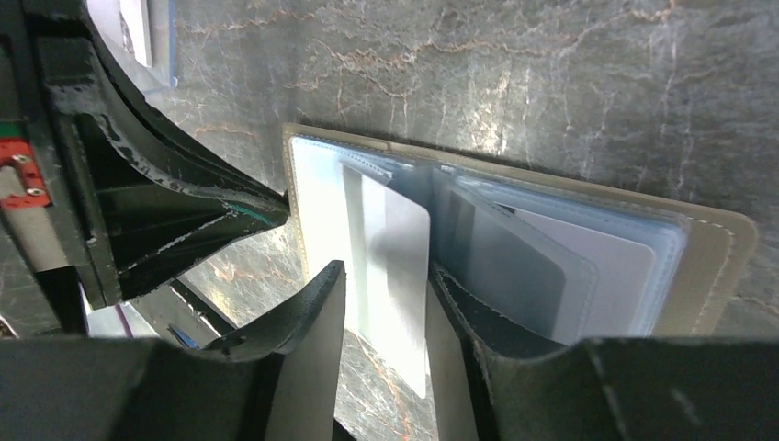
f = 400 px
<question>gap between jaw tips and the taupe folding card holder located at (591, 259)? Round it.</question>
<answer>7 centimeters</answer>
